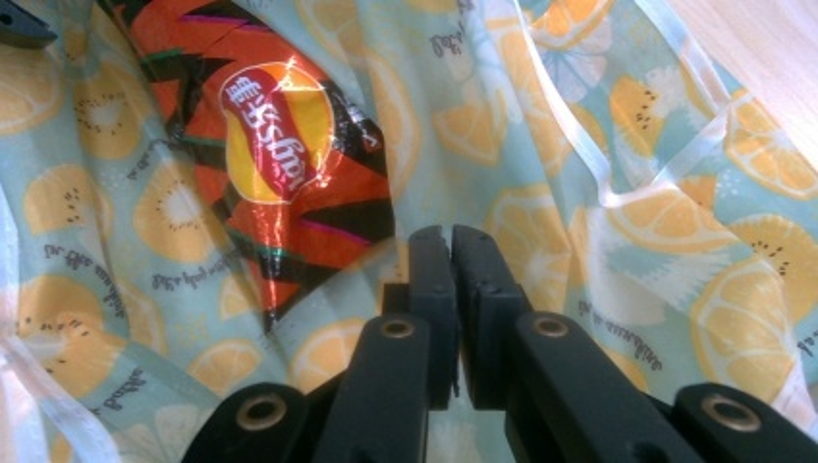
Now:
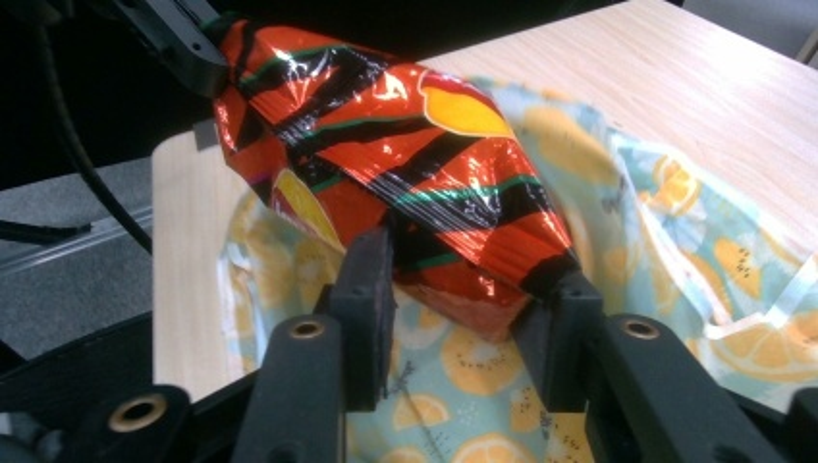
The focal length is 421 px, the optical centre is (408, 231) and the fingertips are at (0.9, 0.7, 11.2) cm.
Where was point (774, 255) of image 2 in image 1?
[686, 100]
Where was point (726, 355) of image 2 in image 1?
[624, 226]
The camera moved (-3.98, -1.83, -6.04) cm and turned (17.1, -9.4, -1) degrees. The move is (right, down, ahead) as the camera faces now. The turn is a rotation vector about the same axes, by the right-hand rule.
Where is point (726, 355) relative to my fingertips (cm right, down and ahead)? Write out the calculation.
Same point in image 1: (624, 226)
Lens distortion: small, but the parallax is too slight for a reliable depth
Depth by eye ≈ 21.1 cm
Right of the camera ≈ 16.1 cm
Down from the camera ≈ 6.3 cm
Offset = (right, down, depth) - fingertips = (16.1, 6.3, 21.1) - (0.9, 0.7, 11.2) = (15.2, 5.6, 9.9) cm
Between the fingers? no
